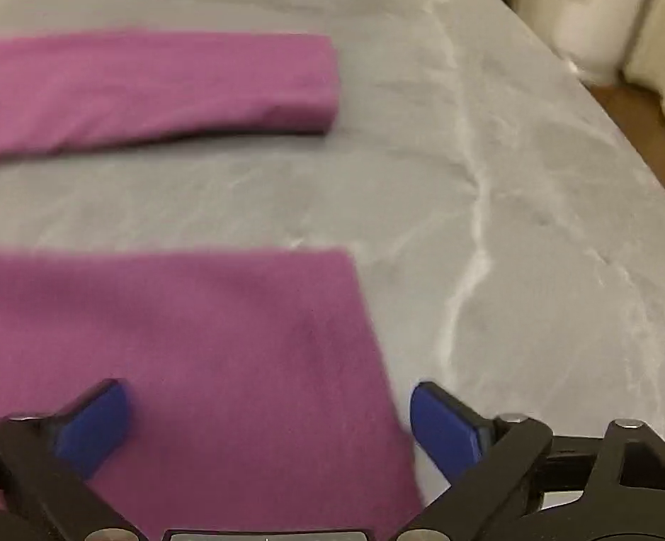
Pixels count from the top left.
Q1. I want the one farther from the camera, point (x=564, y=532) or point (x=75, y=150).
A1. Point (x=75, y=150).

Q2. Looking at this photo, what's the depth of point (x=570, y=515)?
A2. Around 64 mm.

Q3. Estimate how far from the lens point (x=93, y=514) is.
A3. Around 61 mm.

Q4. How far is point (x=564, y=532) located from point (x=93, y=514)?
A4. Around 64 mm.

